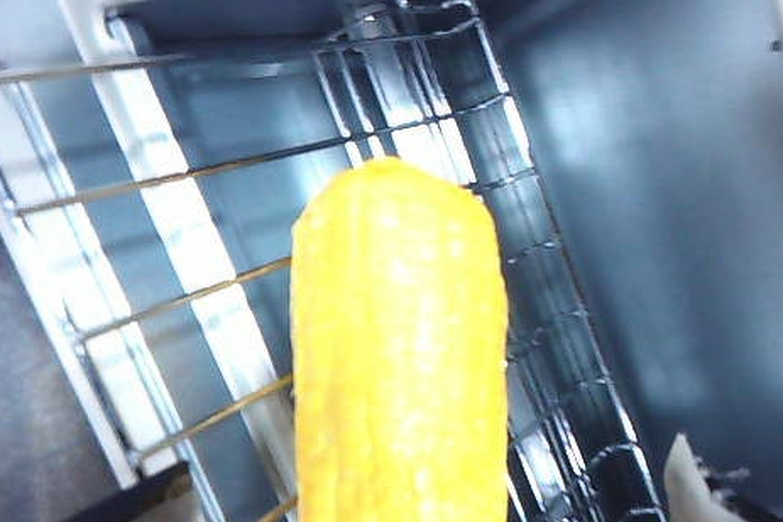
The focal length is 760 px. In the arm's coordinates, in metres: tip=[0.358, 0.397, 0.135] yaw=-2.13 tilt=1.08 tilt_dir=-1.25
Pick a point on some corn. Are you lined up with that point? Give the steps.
Corn: pixel (398, 456)
Where the gripper would land, going straight down: (439, 482)
Error right in the picture ~ -0.020 m
Error up in the picture ~ -0.001 m
Picture right, in the arm's axes = (cos(yaw), sin(yaw)) = (cos(-2.13), sin(-2.13)) = (-0.531, -0.848)
Picture up, in the arm's axes = (-sin(yaw), cos(yaw)) = (0.848, -0.531)
Move = error right * picture right + error up * picture up = -0.020 * (-0.531, -0.848) + (-0.001) * (0.848, -0.531) = (0.010, 0.017) m
New position = tip + move = (0.358, 0.397) + (0.010, 0.017) = (0.368, 0.414) m
Length of the move = sqrt(0.010**2 + 0.017**2) = 0.01972 m
Lined up (within 0.02 m)? 0.01972 < 0.02, so yes
